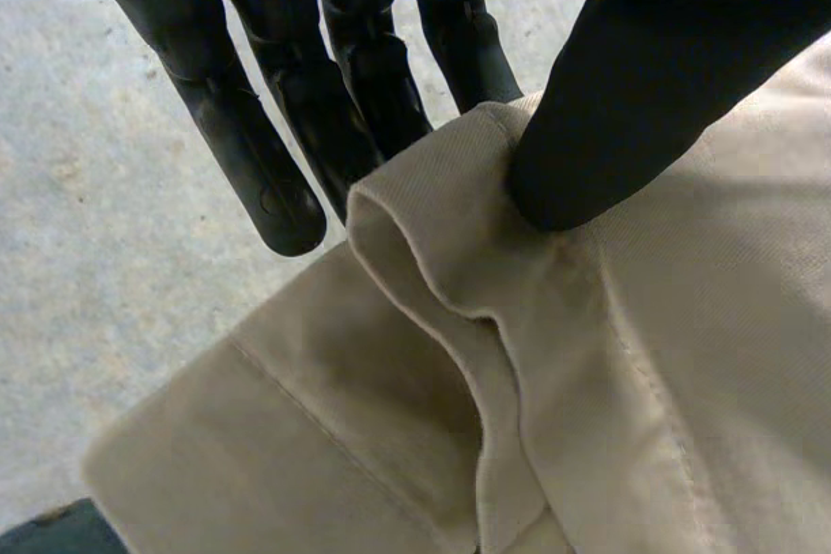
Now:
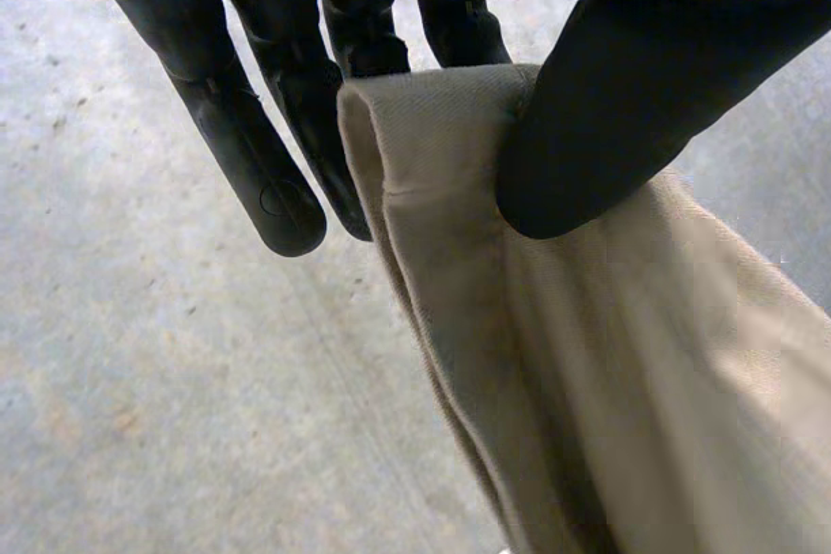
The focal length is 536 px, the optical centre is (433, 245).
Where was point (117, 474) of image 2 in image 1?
[50, 223]
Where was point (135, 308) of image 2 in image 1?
[87, 54]
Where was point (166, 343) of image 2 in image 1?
[119, 102]
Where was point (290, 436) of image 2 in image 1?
[240, 229]
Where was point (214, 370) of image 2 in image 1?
[168, 143]
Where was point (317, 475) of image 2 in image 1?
[263, 274]
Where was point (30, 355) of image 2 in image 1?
out of view
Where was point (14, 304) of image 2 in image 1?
out of view
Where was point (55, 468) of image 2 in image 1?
out of view
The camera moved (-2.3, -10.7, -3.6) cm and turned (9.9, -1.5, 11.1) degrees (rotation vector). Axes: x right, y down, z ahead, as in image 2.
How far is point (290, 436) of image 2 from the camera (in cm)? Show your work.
Same point in image 1: (240, 229)
Lens distortion: small
Without the rotation = (240, 229) rotated by (-9.9, 1.5, -11.1) degrees = (262, 358)
Shift in y = 358 − 436 = -78 px
Pixels from centre = 358 − 245 = 113 px
Depth = (focal length × move down − pixels from centre × move ahead) / shift = (536 × (-10.7) − 113 × (-3.6)) / (-78) = (-5735.2 − (-406.8)) / (-78) = -5328.4 / (-78) = 68.3 cm
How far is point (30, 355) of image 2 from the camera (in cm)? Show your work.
Same point in image 1: out of view, so can't triangulate
Estimated depth ≈ 59.0 cm
